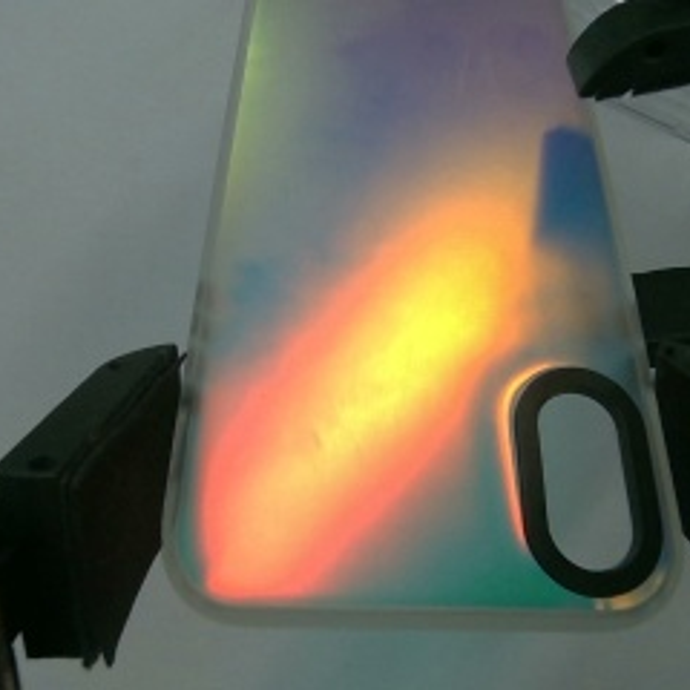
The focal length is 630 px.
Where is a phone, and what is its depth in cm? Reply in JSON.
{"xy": [412, 306], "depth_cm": 9.2}
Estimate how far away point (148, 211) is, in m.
0.270
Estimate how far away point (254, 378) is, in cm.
9.0
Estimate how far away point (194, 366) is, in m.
0.092
